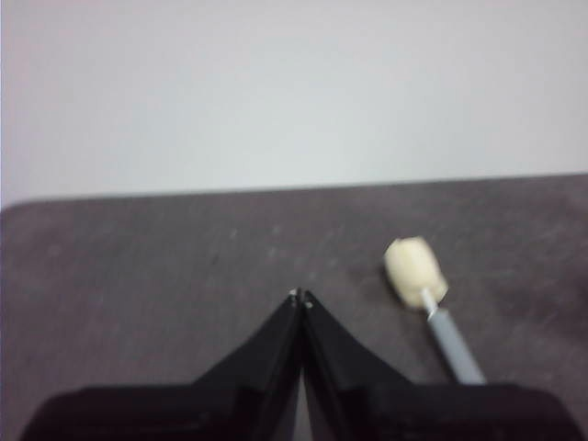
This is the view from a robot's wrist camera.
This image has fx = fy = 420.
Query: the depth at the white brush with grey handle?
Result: 17.8 inches
